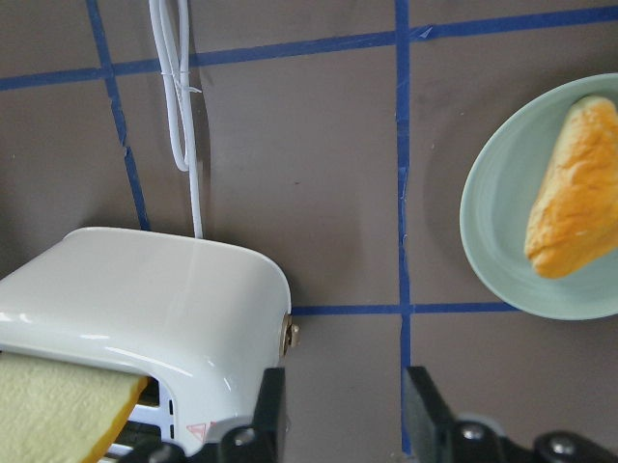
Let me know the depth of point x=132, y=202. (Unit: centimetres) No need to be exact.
43cm
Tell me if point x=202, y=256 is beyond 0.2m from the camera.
Yes
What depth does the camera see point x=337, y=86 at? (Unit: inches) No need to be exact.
14in
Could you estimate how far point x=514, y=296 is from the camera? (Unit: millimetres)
394mm
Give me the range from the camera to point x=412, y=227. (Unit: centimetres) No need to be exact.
40cm
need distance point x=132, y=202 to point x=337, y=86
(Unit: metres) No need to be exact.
0.22m
